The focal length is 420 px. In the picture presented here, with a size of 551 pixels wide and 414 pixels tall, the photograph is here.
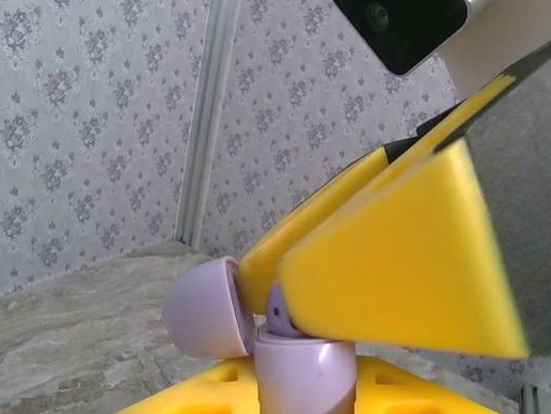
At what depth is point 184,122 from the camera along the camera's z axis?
33.88 inches

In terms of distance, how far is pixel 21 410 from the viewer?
434 mm

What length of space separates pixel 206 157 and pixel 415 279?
2.850ft

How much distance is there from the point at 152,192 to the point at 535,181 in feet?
2.735

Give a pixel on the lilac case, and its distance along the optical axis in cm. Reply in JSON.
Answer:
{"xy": [304, 392], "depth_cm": 6.9}

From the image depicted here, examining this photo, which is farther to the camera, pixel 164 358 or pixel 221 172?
pixel 221 172

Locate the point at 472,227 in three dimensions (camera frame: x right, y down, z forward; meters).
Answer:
(0.029, 0.003, 0.061)

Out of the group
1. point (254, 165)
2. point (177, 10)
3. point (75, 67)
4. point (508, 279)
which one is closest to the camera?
point (508, 279)

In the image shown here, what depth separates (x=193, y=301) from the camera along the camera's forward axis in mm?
80

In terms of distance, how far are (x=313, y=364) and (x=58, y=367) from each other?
0.530m

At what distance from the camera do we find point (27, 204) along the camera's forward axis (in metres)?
0.618

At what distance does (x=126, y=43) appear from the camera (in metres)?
0.683

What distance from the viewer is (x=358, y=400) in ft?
0.222

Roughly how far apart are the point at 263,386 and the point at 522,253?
0.048 m

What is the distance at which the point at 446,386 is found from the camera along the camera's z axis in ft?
2.067

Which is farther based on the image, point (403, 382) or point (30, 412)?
point (30, 412)

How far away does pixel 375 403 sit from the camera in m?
0.066

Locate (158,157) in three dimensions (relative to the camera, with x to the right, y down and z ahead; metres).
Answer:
(-0.227, -0.095, 0.831)
